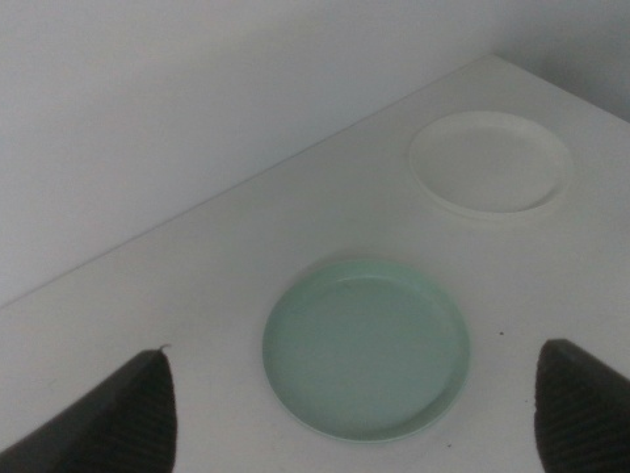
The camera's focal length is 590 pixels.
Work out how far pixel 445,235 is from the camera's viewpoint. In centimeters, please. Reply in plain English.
Pixel 445,235 appears at a camera distance of 63.7 centimeters.

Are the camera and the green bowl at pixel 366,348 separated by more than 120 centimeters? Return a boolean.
false

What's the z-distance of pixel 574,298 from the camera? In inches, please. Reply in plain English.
Pixel 574,298 has a depth from the camera of 22.3 inches.

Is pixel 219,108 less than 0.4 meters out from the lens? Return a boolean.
false

